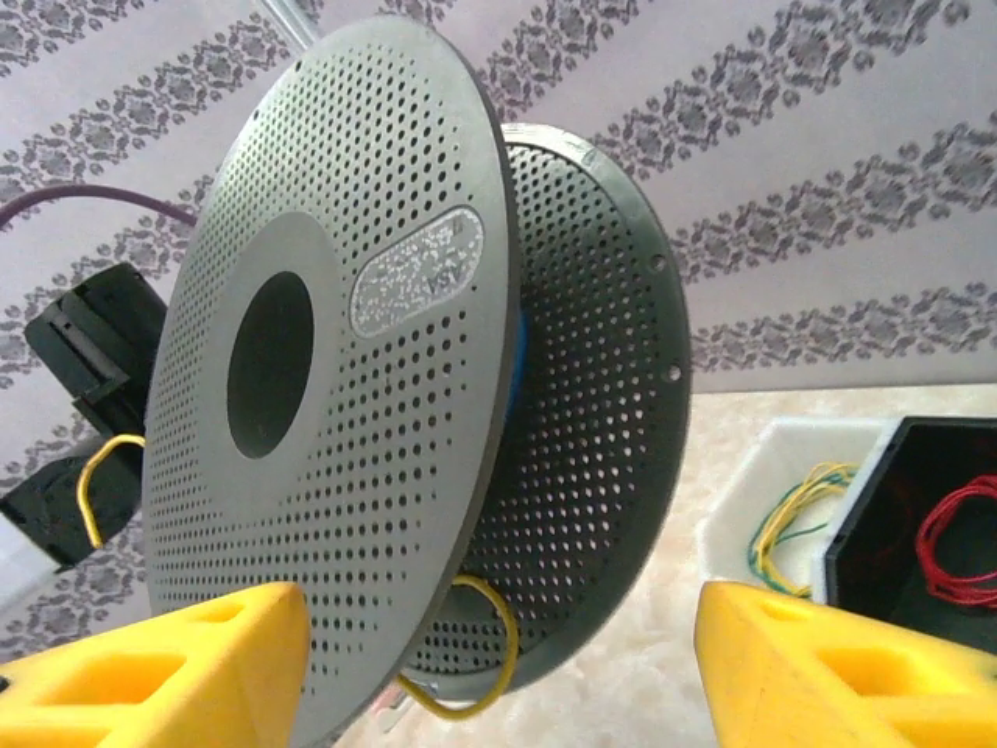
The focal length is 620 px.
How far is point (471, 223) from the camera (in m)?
0.121
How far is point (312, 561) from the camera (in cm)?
14.1
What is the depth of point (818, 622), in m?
0.075
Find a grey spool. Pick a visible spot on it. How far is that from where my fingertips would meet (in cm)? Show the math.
Where the fingertips would meet: pixel (503, 612), depth ≈ 9.3 cm
Grey spool: pixel (586, 468), depth ≈ 16.1 cm
Forward = object depth − fingertip depth = 16.1 − 9.3 = 6.8 cm
Right of the fingertips ≈ 2.2 cm
Down from the fingertips ≈ -1.2 cm
Total distance = √(forward² + right² + down²) = √(6.8² + 2.2² + (-1.2)²) = 7.2 cm
